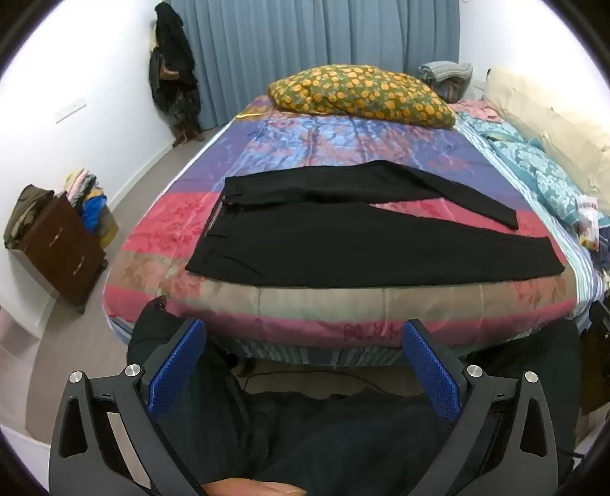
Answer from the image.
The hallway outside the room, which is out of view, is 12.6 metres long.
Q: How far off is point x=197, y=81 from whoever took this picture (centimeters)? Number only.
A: 181.8
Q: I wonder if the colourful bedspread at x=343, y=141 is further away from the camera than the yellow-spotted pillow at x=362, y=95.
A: No.
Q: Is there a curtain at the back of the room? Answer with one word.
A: Yes
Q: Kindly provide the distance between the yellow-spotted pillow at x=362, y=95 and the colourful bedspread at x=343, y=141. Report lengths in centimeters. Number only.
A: 39.7
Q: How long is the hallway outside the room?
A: The hallway is 12.6 metres long.
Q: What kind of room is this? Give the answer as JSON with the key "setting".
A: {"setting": "bedroom"}
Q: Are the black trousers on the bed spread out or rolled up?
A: The black trousers are spread out flat.
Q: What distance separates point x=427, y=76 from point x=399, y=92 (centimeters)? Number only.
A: 149.5
